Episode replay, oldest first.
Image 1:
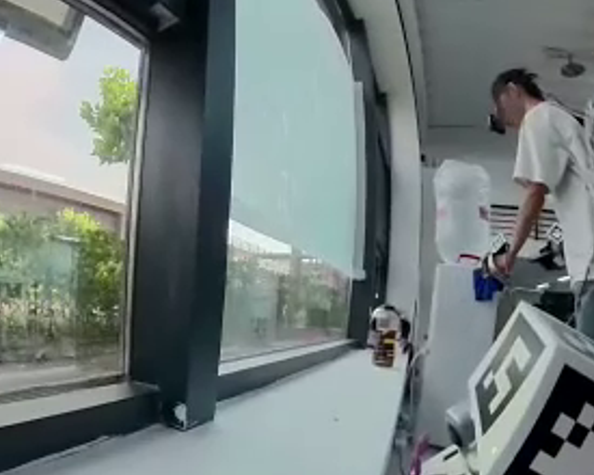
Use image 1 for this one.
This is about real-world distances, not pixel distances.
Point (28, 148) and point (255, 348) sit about 0.69 meters from each other.
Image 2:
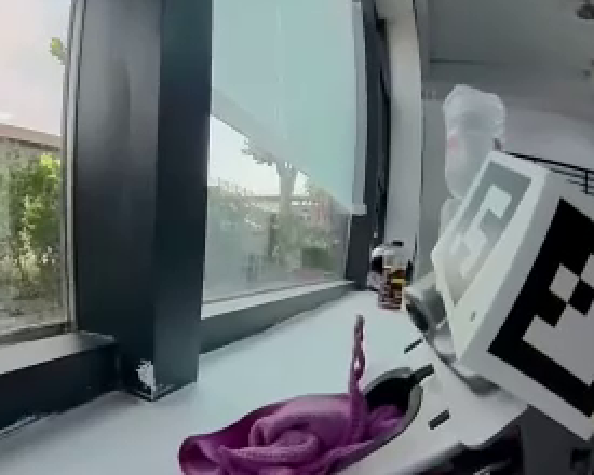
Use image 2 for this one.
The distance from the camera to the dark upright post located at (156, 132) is 0.25 meters.
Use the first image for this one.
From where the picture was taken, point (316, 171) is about 1.34 meters away.
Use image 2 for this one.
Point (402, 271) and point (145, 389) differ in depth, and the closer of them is point (145, 389).
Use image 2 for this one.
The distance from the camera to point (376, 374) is 0.19 meters.
